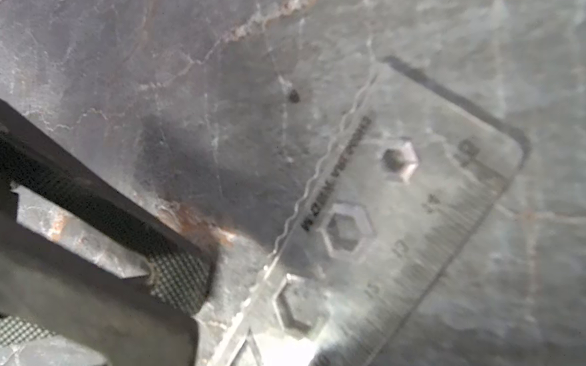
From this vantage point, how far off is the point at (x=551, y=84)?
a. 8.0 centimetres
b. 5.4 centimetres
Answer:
a
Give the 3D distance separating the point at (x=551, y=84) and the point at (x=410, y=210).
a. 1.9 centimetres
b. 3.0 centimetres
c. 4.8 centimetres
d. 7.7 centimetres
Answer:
b
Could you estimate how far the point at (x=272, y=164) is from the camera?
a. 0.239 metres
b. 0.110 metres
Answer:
b
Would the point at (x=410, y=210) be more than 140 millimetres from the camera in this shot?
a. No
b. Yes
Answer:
a
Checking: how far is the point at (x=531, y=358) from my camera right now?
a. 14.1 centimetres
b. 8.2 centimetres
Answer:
b
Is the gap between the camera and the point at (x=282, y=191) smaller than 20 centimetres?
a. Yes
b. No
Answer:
a
